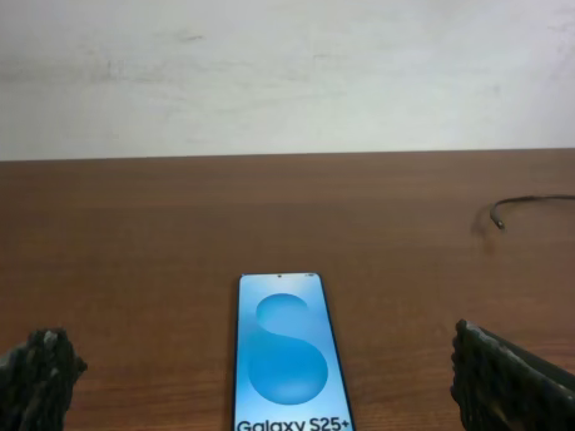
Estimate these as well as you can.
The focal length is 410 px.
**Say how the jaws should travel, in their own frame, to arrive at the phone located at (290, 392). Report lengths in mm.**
15 millimetres to the right, 158 millimetres down and 117 millimetres forward from the fingertips.

